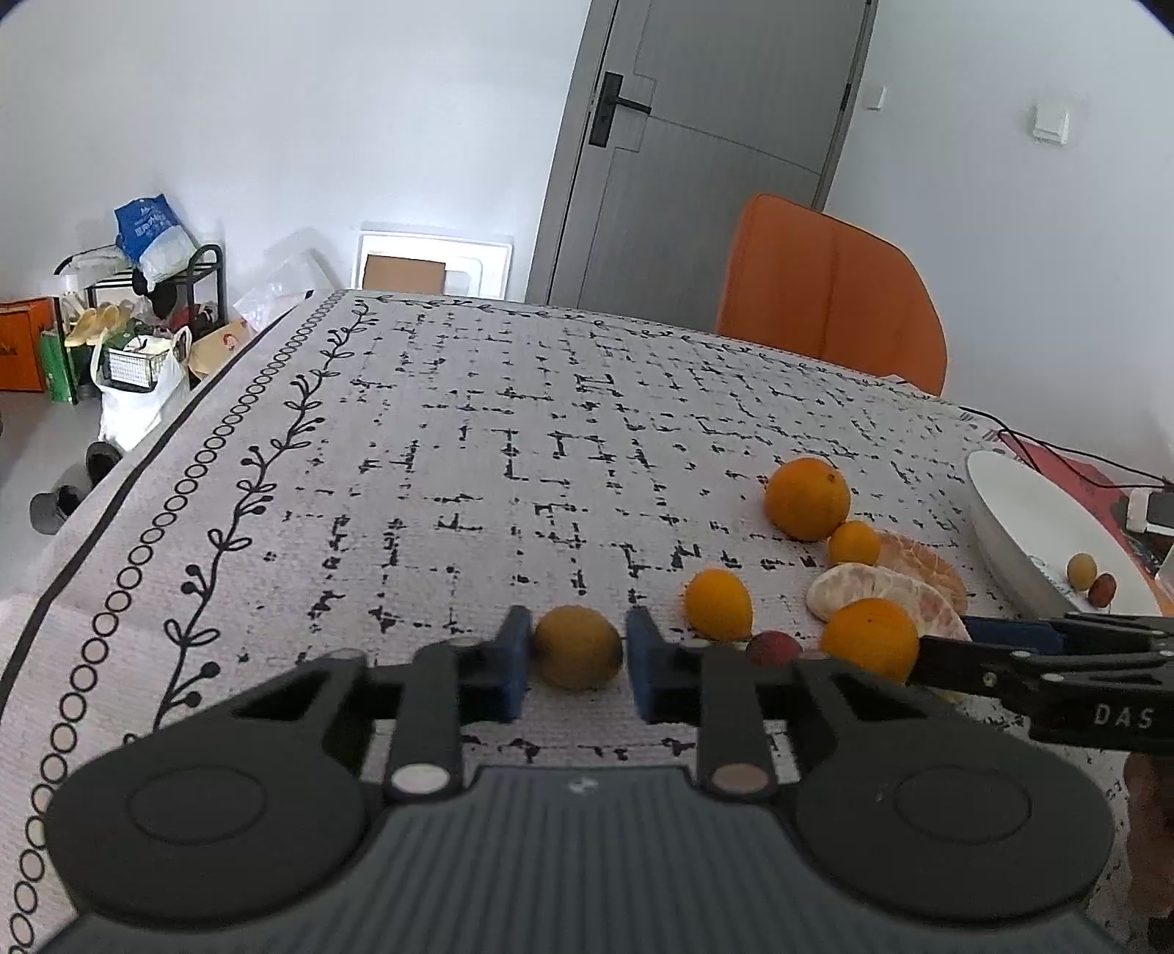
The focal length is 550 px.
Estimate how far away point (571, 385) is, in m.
0.329
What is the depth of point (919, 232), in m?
1.115
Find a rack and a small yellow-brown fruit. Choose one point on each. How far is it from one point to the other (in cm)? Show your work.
Rack: pixel (223, 286), depth ≈ 138.8 cm
Small yellow-brown fruit: pixel (578, 646), depth ≈ 15.0 cm
Offset across the image ≈ 134.5 cm
Depth offset = 138.8 - 15.0 = 123.8 cm
Distance = √(offset across the image² + depth offset²) = √(134.5² + 123.8²) = 182.8 cm
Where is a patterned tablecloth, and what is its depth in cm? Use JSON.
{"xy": [478, 441], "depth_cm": 25.5}
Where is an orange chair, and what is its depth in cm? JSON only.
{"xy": [830, 294], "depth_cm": 76.7}
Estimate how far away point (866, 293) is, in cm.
77.2
